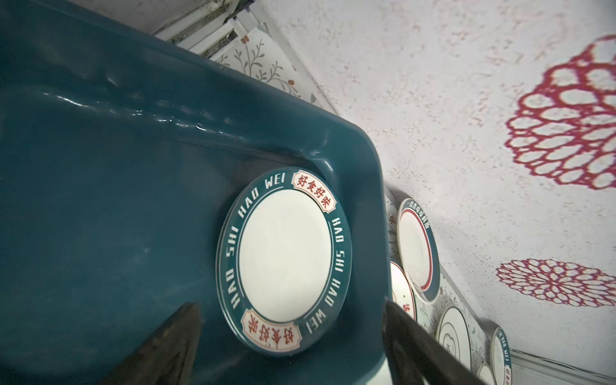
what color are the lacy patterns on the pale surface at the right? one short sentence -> The lacy patterns are red.
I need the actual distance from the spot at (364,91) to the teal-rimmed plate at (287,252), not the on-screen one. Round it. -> 26 cm
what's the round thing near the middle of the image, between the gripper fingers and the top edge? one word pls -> Plate
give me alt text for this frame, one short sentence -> A gripper's view of a plate with a lettered rim in a dark teal bin, with more plates lined up outside it.
